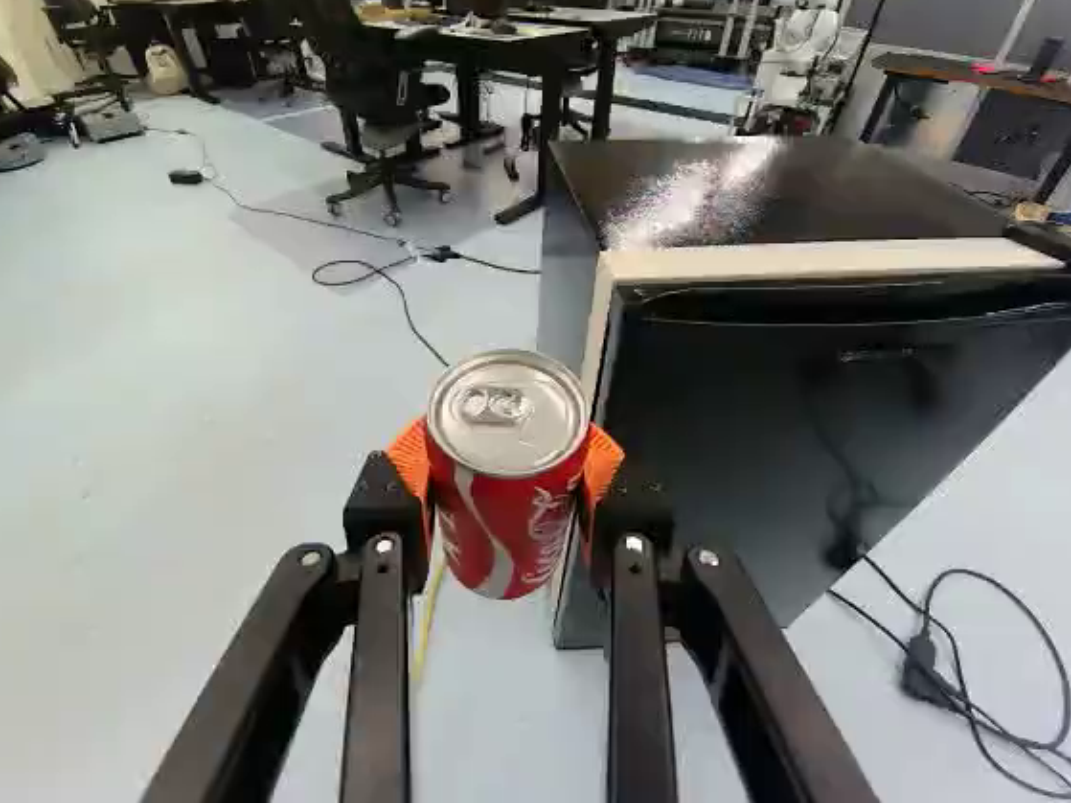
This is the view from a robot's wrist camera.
the can located at (508, 420) width: 5.2cm
